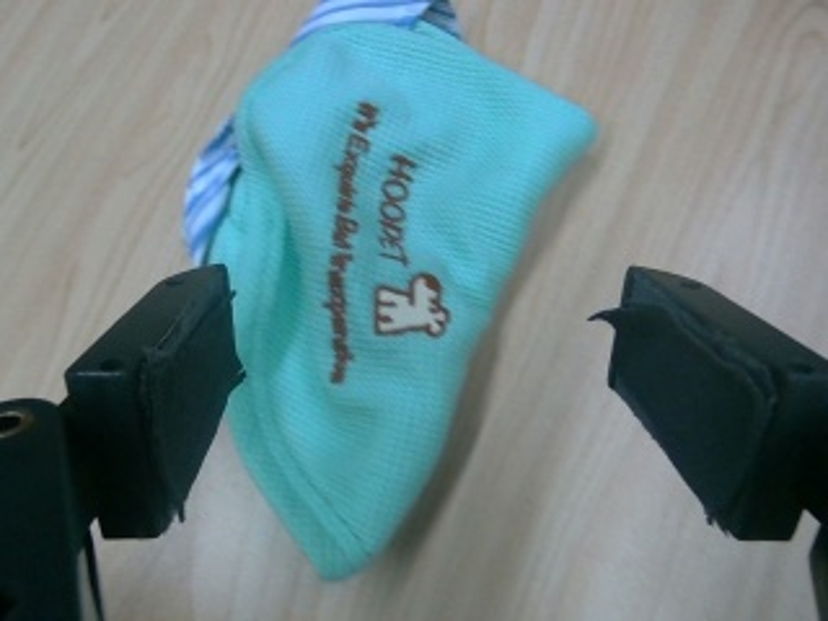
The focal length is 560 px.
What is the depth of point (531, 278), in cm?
19.7
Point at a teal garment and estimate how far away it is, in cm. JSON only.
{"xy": [379, 260], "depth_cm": 17.5}
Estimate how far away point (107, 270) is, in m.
0.233
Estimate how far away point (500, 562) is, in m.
0.174
